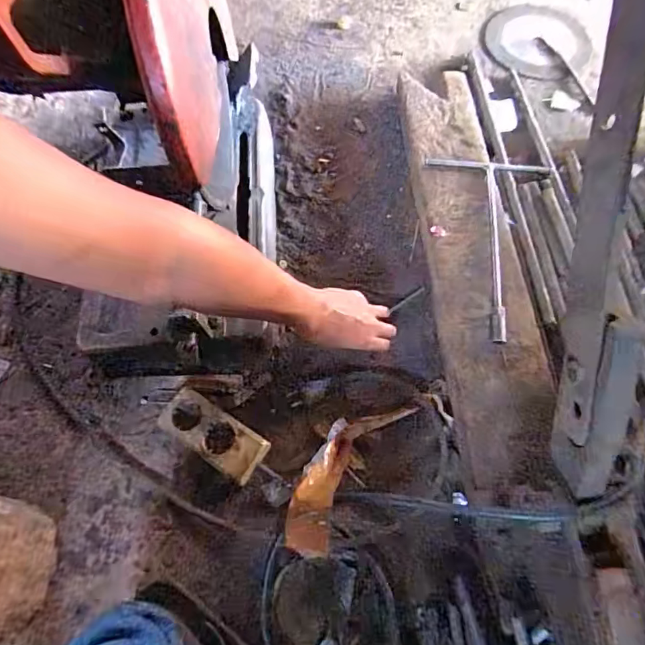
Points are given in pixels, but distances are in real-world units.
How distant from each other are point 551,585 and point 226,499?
1.219 feet

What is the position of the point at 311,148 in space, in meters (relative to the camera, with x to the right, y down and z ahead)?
(-0.020, -0.317, 0.844)

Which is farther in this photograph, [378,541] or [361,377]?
[361,377]

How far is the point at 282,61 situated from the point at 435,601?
3.147 ft

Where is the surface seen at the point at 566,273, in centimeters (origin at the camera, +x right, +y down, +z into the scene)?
(35.5, -7.2, 66.7)

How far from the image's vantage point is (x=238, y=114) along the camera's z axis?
766 mm

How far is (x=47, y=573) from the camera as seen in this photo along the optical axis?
571 mm

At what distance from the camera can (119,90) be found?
531 millimetres

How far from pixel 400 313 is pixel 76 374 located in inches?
18.71

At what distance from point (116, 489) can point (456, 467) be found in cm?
43.3

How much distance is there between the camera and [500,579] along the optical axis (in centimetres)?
48.8

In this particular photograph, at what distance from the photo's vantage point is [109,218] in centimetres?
29.0

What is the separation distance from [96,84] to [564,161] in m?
0.745

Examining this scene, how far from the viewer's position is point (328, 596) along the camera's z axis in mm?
542

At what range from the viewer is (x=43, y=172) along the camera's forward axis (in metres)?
0.247

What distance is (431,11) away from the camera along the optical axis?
0.992 meters

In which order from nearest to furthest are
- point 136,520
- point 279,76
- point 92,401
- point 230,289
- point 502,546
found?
point 230,289, point 502,546, point 136,520, point 92,401, point 279,76

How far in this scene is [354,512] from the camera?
0.571 meters

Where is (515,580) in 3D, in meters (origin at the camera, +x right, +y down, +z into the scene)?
(0.199, 0.265, 0.481)

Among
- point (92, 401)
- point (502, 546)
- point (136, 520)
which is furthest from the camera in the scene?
point (92, 401)

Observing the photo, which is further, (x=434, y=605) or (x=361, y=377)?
(x=361, y=377)

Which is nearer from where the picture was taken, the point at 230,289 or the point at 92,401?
the point at 230,289

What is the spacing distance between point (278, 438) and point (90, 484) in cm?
24.9
